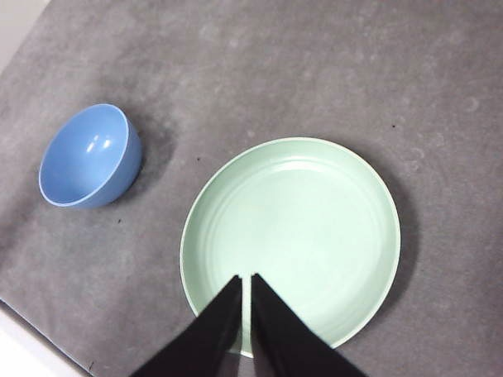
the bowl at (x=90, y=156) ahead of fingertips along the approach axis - 37.8 cm
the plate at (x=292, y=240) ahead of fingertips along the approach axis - 20.1 cm
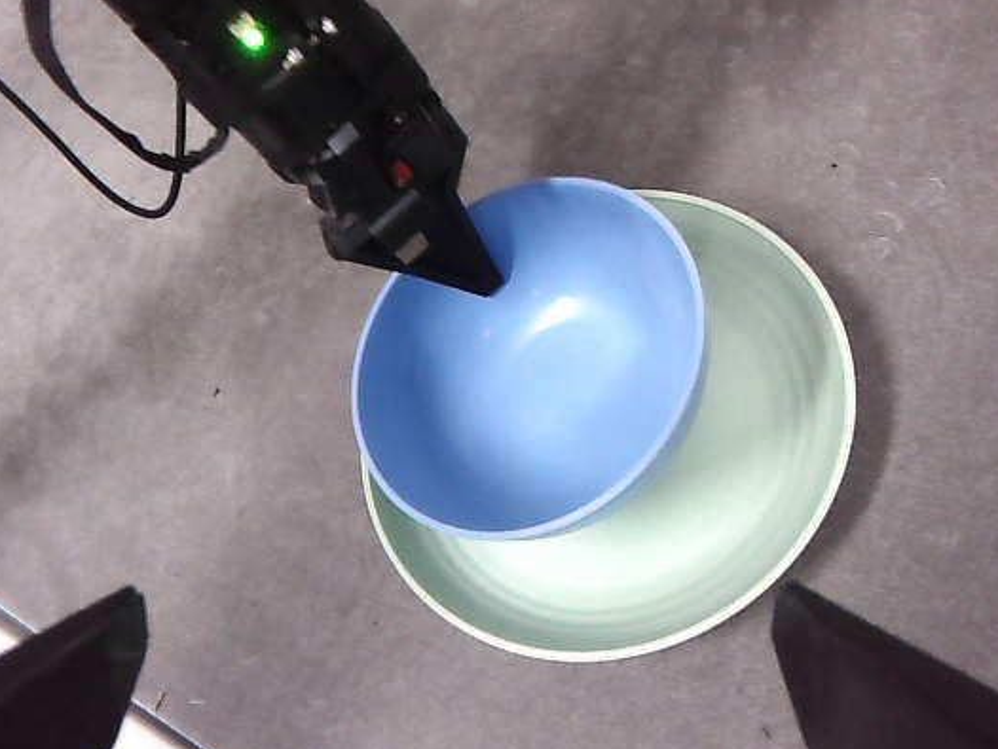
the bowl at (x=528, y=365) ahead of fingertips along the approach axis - 23.6 cm
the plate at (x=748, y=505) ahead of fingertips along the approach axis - 17.8 cm
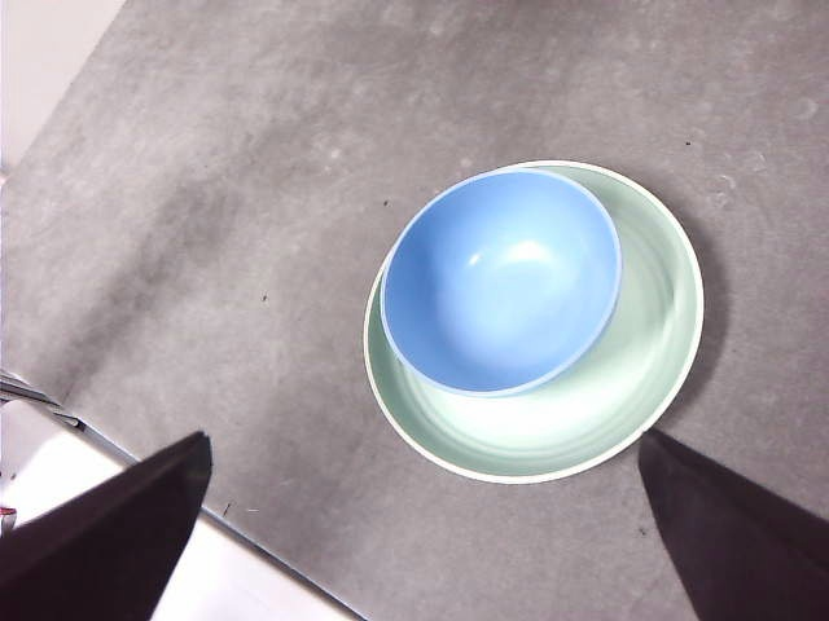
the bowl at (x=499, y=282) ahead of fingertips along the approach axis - 25.3 cm
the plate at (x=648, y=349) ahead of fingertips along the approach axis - 18.6 cm
